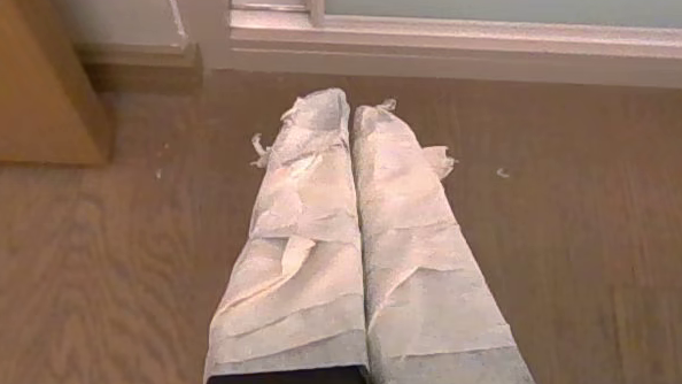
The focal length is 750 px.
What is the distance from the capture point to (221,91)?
831mm

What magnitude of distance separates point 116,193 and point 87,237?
5.5 cm

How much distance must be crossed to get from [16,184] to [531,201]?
0.543 metres

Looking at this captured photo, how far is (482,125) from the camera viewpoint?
0.834 metres

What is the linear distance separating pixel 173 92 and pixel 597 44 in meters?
0.459

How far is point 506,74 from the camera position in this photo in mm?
848

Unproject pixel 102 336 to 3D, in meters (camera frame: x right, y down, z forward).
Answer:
(-0.234, 0.140, 0.720)

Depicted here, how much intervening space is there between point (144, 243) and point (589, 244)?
0.454 meters

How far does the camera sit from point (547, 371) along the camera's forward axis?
737 mm

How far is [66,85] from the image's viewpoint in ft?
2.036

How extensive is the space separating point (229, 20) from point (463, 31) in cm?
24.7

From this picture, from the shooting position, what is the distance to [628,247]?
0.790 m

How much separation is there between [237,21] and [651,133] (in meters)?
0.465

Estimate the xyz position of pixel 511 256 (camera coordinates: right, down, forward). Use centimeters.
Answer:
(16.9, 6.4, 77.7)

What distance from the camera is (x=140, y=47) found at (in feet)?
2.513

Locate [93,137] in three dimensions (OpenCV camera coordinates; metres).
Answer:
(-0.243, -0.054, 0.711)

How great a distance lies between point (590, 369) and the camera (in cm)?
74.1

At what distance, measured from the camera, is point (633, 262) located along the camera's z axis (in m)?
0.784
